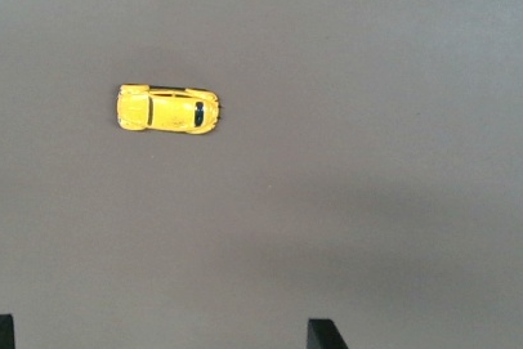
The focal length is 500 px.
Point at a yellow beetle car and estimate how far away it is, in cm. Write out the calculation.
Pixel: (178, 110)
Opposite edges: (117, 106), (217, 111)
Size in pixels = √((217 - 117)² + (111 - 106)²) = 100 px
Actual size ≈ 10.2 cm
Distance = focal length × actual size / size in pixels = 500 × 10.2 / 100 = 51.0 cm
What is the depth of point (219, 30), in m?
0.516
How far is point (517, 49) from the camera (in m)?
0.510
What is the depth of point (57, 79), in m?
0.533
